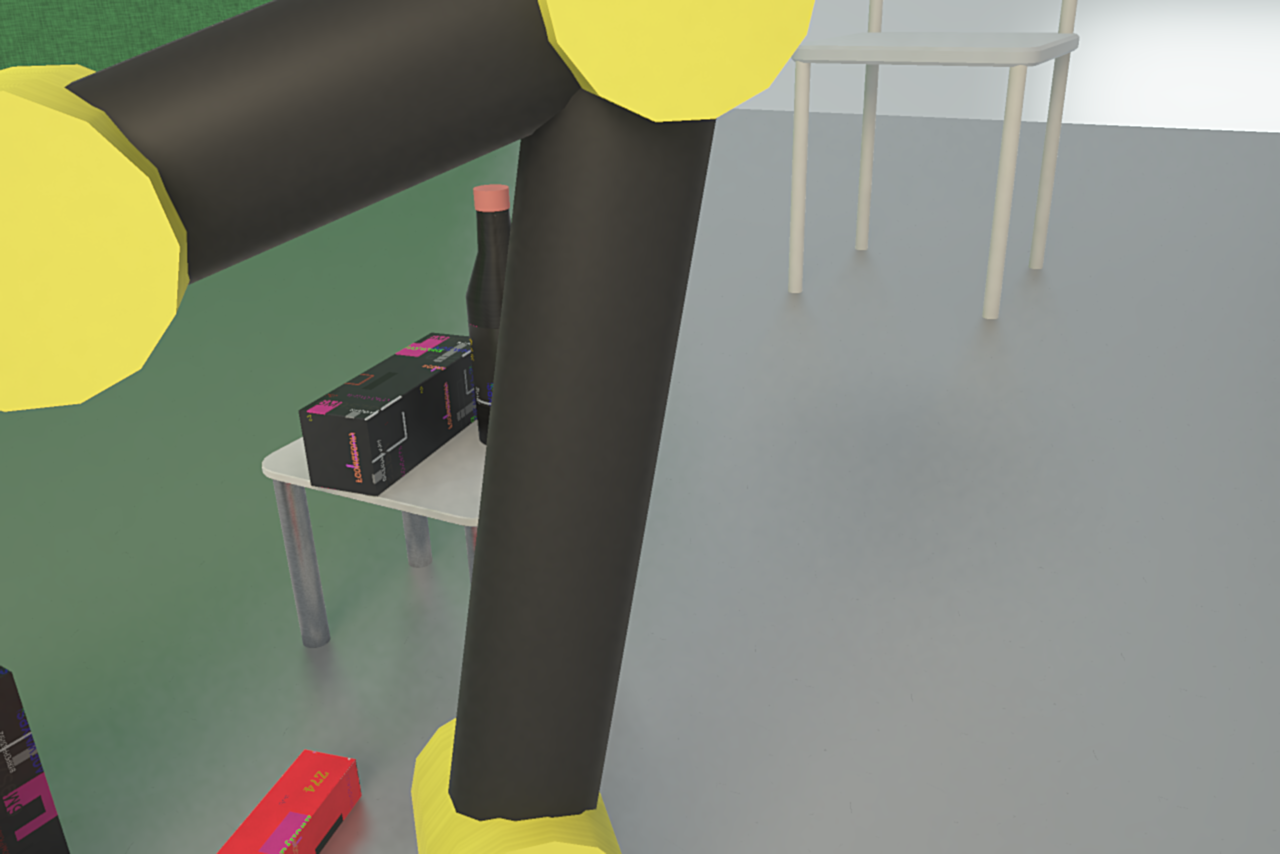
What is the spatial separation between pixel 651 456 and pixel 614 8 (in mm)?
199

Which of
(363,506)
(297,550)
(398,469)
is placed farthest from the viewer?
(363,506)

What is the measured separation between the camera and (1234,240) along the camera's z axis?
2357 millimetres

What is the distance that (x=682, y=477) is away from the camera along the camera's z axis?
132.6 centimetres

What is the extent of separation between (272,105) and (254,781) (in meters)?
0.643

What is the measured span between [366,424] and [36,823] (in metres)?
0.367

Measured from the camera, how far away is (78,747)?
88.4 cm

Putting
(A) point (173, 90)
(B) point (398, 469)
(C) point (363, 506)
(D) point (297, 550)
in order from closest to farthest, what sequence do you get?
(A) point (173, 90) < (B) point (398, 469) < (D) point (297, 550) < (C) point (363, 506)

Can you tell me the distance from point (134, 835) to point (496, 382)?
552mm

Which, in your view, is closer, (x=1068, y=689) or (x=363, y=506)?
(x=1068, y=689)

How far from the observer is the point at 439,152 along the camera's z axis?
40.4 cm

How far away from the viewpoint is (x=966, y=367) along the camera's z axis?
166.0cm

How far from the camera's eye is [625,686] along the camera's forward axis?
94.1 centimetres

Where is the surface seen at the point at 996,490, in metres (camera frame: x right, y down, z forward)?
(0.433, 0.077, 1.272)

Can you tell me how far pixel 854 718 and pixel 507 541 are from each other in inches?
20.24

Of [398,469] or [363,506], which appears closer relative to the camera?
[398,469]

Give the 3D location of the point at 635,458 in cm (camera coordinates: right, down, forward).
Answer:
(-0.2, 1.4, 47.5)

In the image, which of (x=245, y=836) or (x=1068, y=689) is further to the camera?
(x=1068, y=689)

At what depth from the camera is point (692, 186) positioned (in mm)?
439

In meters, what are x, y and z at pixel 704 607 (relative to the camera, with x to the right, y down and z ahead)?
(0.065, 0.182, 1.054)

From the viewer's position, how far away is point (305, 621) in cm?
99.5

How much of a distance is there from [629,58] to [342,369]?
1425 mm

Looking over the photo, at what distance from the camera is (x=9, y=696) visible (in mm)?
709
